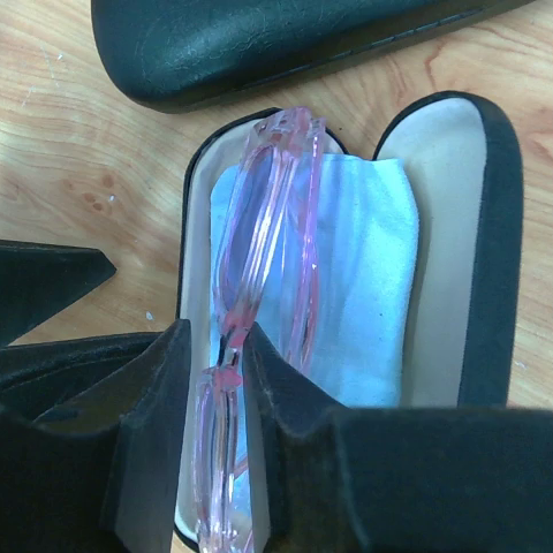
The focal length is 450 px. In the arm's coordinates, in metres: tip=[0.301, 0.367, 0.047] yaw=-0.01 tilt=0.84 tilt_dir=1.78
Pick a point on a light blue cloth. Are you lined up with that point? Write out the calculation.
Light blue cloth: pixel (368, 212)
Going straight down, the gripper lands at: (215, 332)
Gap right in the picture ≈ 0.049 m
Gap up in the picture ≈ 0.038 m
Picture right, in the arm's axes = (cos(yaw), sin(yaw)) = (cos(-0.01), sin(-0.01)) = (1.000, -0.010)
Picture up, in the arm's axes = (-sin(yaw), cos(yaw)) = (0.010, 1.000)
Move = gap right * picture right + gap up * picture up = 0.049 * (1.000, -0.010) + 0.038 * (0.010, 1.000) = (0.049, 0.038) m
Target = tip + move = (0.301, 0.367) + (0.049, 0.038) = (0.350, 0.405) m
Distance to move = sqrt(0.049^2 + 0.038^2) = 0.062 m
Lined up (within 0.02 m)? 0.062 >= 0.02, so no
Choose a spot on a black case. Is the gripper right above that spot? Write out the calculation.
Black case: pixel (175, 54)
Going straight down, the gripper lands at: (215, 332)
Gap right in the picture ≈ -0.012 m
Gap up in the picture ≈ 0.089 m
Picture right, in the arm's axes = (cos(yaw), sin(yaw)) = (cos(-0.01), sin(-0.01)) = (1.000, -0.010)
Picture up, in the arm's axes = (-sin(yaw), cos(yaw)) = (0.010, 1.000)
Move = gap right * picture right + gap up * picture up = -0.012 * (1.000, -0.010) + 0.089 * (0.010, 1.000) = (-0.011, 0.089) m
Target = tip + move = (0.301, 0.367) + (-0.011, 0.089) = (0.290, 0.456) m
Distance to move = sqrt((-0.011)^2 + 0.089^2) = 0.090 m
Lined up (within 0.02 m)? 0.090 >= 0.02, so no
